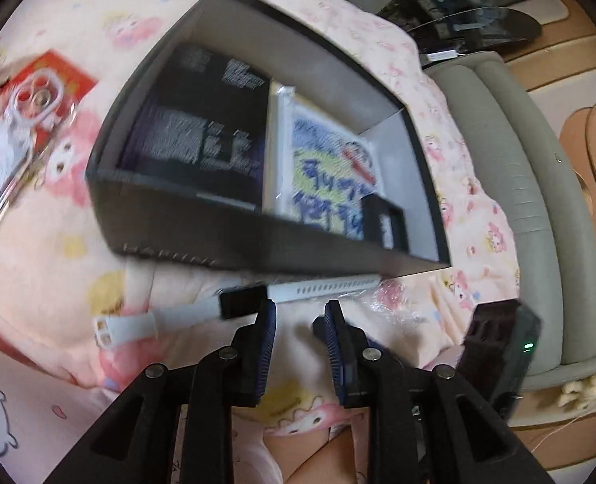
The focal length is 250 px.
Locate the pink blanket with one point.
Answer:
[41, 272]

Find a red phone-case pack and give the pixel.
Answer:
(37, 101)

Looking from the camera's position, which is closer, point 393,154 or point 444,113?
point 393,154

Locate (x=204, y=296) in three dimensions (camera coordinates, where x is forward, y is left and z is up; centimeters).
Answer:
(15.9, 6.5, -3.8)

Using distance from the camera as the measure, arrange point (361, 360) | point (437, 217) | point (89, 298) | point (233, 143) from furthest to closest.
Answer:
point (437, 217), point (233, 143), point (89, 298), point (361, 360)

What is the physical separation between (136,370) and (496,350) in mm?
248

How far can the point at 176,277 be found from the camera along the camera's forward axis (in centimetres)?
15.1

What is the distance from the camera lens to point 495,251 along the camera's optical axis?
427 millimetres

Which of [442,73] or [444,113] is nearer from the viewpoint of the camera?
[444,113]

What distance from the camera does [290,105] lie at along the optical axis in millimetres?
228

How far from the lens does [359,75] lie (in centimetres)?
23.8

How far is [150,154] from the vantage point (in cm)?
12.3

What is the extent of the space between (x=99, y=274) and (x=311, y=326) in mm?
168

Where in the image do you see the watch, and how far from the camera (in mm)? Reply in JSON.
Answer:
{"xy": [244, 302], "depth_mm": 172}

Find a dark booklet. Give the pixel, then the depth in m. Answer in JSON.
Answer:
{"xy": [197, 121], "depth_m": 0.148}

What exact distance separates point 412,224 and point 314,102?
0.653ft

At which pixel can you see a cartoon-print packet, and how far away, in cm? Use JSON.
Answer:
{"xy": [328, 172], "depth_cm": 23.5}

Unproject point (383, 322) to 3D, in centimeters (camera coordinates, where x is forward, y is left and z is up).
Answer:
(25.9, -9.8, -9.2)

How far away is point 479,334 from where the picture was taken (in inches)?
6.24

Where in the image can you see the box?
(260, 240)

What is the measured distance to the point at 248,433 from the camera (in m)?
0.140

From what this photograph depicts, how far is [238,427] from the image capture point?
0.453ft

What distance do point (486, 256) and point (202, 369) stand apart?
0.566 metres
